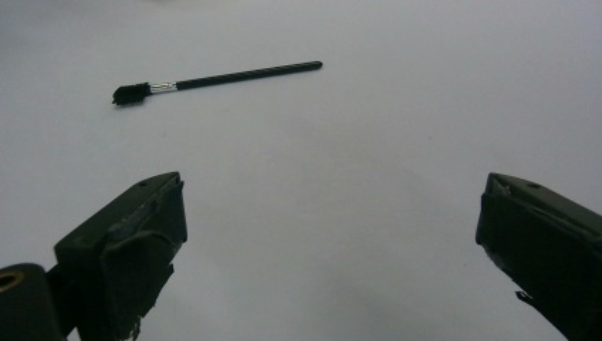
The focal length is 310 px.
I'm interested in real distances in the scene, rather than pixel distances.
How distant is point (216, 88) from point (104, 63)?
113 mm

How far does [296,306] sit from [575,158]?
0.611 feet

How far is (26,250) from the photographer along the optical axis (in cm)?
17.2

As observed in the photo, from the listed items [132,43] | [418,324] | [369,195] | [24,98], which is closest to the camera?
[418,324]

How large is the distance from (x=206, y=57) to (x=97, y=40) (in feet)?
0.379

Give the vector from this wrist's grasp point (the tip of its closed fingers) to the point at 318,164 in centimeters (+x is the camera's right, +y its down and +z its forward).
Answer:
(0.3, -1.0, 8.1)

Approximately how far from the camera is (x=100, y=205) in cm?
18.6

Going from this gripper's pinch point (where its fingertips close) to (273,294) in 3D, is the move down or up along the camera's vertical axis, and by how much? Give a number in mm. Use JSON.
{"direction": "down", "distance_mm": 55}

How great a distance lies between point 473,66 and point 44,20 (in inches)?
15.99

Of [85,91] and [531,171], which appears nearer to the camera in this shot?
[531,171]

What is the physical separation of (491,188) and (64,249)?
99 mm

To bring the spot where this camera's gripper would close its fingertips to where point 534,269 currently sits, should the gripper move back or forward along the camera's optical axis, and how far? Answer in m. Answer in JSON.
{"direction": "back", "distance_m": 0.042}

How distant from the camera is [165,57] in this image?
0.872 ft

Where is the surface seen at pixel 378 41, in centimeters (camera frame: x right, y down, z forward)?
(6.6, -10.9, 26.1)

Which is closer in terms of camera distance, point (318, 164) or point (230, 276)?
point (230, 276)

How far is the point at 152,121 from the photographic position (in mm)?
224

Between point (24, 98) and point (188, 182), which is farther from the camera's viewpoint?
point (24, 98)

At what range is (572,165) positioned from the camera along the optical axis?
182mm

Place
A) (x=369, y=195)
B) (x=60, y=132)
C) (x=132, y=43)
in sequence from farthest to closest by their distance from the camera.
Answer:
1. (x=132, y=43)
2. (x=60, y=132)
3. (x=369, y=195)

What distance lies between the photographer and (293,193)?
18.3cm

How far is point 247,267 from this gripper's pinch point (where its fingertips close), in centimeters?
7.4

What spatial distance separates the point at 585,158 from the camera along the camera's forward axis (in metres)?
0.184

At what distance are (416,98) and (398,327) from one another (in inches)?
5.97

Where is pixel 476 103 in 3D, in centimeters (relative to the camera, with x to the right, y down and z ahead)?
(12.3, -4.7, 21.4)

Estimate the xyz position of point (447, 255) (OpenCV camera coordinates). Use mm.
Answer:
(75, 43, 157)

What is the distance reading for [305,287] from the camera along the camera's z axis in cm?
15.2

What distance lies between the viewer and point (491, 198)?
8.1cm
